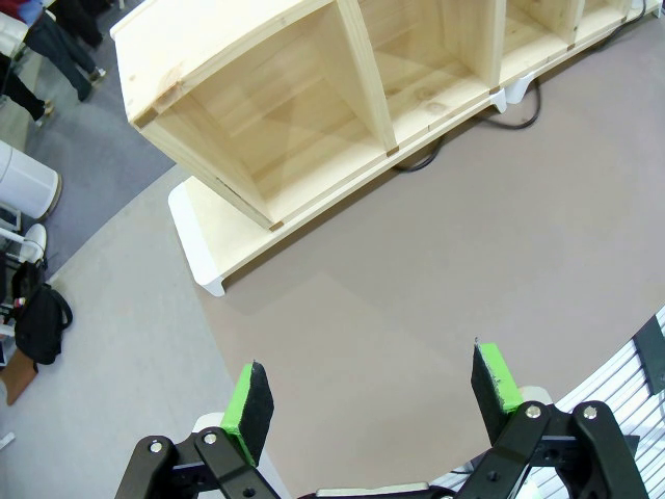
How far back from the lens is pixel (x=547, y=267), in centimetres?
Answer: 46.0cm
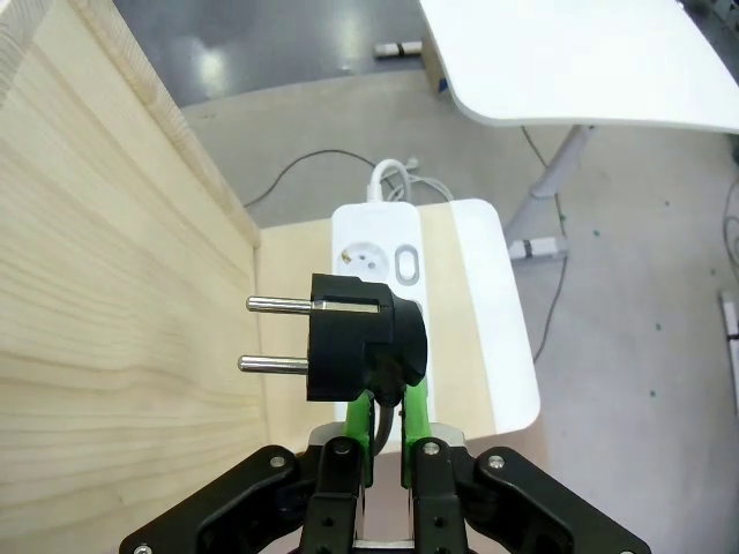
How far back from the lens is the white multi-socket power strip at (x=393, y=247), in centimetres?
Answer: 30.3cm
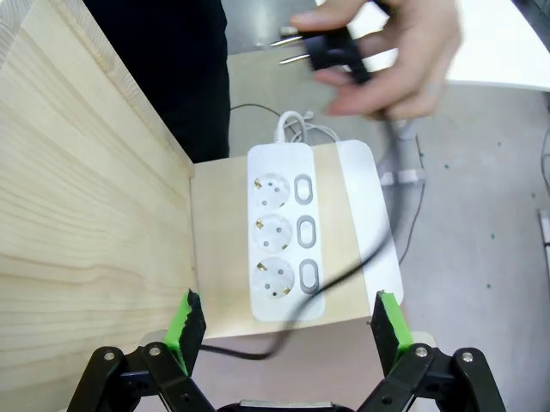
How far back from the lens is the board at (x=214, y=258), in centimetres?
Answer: 32.4cm
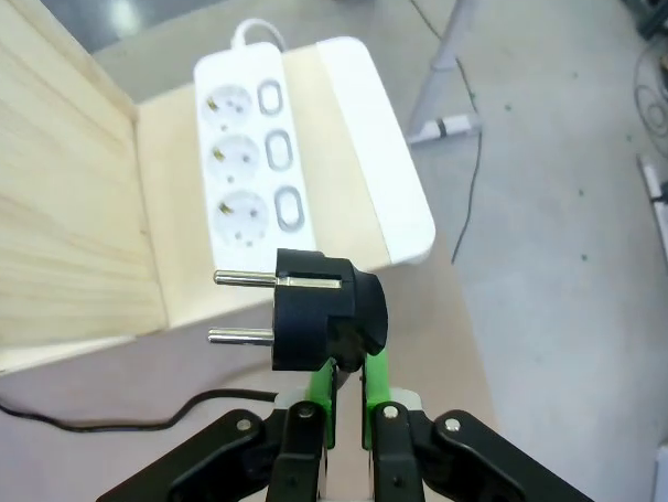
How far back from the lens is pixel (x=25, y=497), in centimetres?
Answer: 30.6cm
